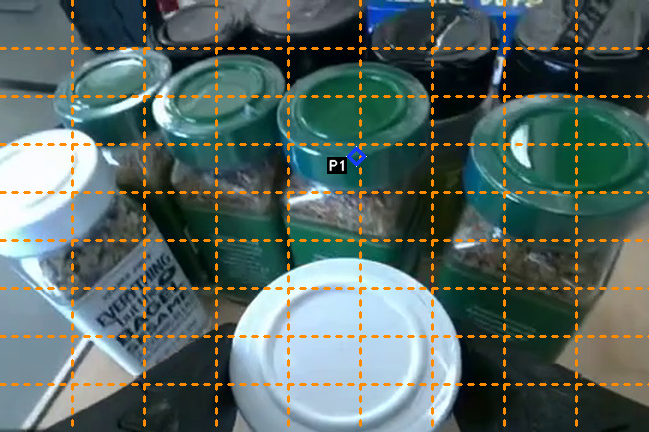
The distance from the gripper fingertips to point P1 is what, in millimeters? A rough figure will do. 49
